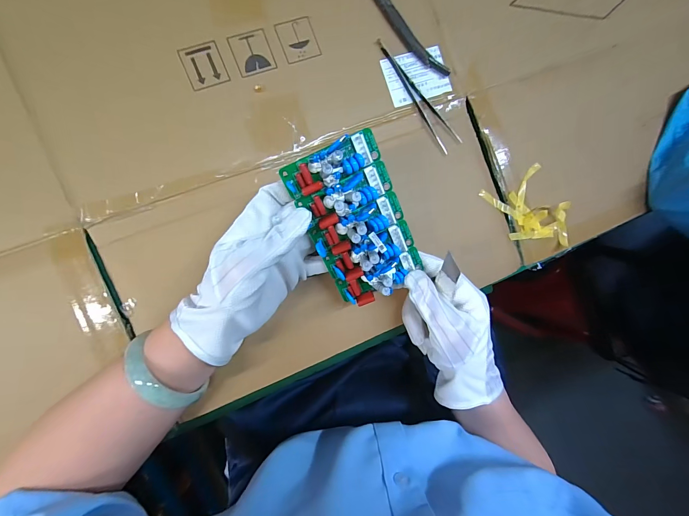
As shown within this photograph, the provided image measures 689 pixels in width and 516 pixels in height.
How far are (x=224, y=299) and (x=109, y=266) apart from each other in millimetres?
143

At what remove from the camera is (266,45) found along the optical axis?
0.300 m

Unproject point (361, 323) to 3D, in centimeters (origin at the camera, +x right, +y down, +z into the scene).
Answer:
(1.8, 6.8, 32.2)

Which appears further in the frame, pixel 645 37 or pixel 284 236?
pixel 645 37

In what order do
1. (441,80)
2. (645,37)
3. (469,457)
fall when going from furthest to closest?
(645,37)
(441,80)
(469,457)

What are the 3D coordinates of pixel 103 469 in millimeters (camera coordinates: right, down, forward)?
(-176, 155, 227)

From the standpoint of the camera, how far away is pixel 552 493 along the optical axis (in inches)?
9.79

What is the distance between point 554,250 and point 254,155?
0.347 m

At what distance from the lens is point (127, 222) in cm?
28.3

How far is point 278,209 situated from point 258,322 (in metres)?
0.097

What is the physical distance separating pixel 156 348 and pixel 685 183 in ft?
1.772

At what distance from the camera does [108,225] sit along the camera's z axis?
27.9 centimetres

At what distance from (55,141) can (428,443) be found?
0.442 meters

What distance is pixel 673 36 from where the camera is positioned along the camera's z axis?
377 mm

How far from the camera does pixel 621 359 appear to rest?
63.4cm

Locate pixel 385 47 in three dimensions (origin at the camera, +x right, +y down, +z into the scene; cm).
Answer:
(4.1, -21.4, 31.5)

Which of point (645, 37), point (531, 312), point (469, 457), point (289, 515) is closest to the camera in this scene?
point (289, 515)

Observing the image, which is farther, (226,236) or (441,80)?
(441,80)

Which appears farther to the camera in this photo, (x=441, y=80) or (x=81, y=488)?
(x=441, y=80)

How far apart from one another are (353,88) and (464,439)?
0.376 metres

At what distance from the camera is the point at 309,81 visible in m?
0.309

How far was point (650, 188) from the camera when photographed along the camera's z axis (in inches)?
14.55

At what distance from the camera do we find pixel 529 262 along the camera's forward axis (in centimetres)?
35.6
